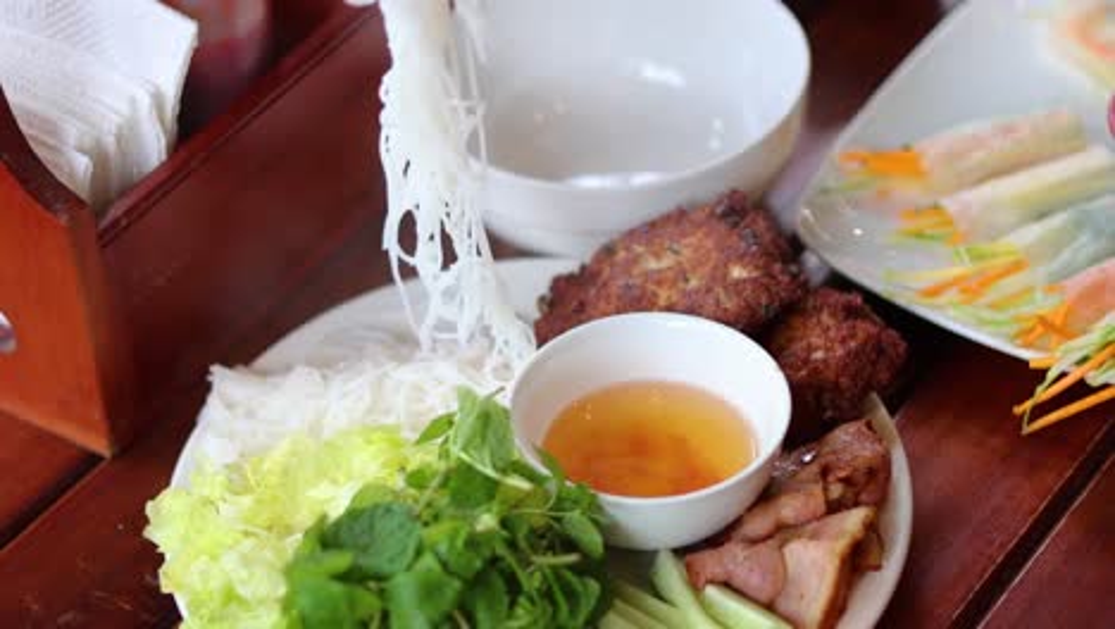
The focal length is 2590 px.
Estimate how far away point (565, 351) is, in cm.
83.7
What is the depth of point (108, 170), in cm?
85.3
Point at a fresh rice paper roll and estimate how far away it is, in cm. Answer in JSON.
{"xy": [956, 158], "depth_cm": 95.1}
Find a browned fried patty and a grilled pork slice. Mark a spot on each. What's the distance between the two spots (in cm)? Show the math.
Browned fried patty: at (684, 270), depth: about 87.0 cm
Grilled pork slice: at (820, 482), depth: about 80.1 cm
Difference across the image: about 7.7 cm
Depth difference = 87.0 - 80.1 = 6.9 cm
Straight-line distance = sqrt(difference across the image^2 + depth difference^2) = sqrt(7.7^2 + 6.9^2) = 10.3 cm
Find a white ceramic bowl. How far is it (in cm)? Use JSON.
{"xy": [661, 363], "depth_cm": 84.8}
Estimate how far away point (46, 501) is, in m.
0.856
